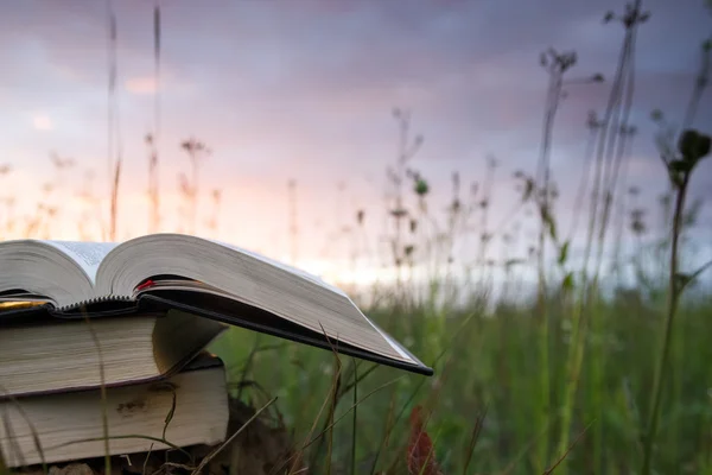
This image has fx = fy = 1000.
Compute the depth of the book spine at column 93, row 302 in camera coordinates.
19.2 inches
